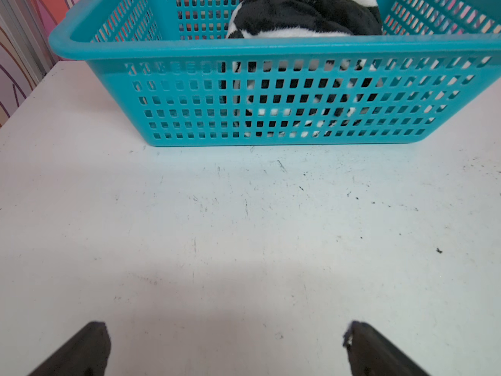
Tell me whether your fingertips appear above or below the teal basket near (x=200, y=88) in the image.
In the image, the fingertips are below the teal basket near (x=200, y=88).
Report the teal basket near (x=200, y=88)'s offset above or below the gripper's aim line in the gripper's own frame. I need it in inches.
It's 2.6 in up.
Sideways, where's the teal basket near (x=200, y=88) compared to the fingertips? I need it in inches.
For the teal basket near (x=200, y=88): 0.7 in left.
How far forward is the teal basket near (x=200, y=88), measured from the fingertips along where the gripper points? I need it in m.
0.141 m forward.
